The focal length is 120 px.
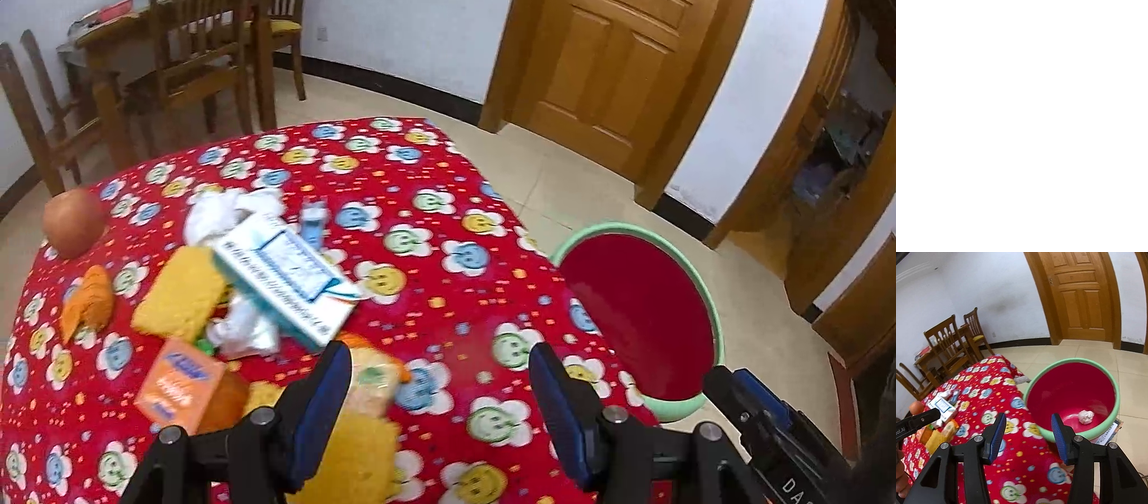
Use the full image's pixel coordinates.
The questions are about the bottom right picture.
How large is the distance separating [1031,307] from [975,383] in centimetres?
147.3

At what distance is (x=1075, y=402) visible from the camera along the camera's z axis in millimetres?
410

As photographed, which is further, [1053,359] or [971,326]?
[971,326]

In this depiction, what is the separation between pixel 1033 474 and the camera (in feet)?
0.398

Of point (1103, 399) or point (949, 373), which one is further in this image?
point (949, 373)

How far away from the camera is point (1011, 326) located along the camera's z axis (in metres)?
1.825

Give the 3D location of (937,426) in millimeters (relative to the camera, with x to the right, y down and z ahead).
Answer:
(-239, 128, 253)

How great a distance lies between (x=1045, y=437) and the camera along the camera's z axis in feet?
0.631

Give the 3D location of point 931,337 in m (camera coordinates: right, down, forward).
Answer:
(-0.977, -0.447, 0.967)

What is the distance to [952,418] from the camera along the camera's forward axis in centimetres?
26.1

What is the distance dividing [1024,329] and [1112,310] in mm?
1308

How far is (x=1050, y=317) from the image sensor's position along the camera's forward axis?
4.619 feet

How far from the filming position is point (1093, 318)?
124.8 cm

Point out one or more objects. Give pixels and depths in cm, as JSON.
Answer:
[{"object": "paper wad", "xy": [1086, 416], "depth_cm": 37.5}, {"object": "red basin", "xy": [1071, 391], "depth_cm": 38.8}, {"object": "door", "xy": [1078, 296], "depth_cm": 115.7}]

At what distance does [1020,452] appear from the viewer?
6.09 inches

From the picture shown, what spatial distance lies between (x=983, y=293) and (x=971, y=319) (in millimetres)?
499

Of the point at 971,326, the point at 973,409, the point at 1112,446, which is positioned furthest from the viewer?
the point at 971,326

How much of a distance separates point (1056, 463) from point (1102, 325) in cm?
171.1
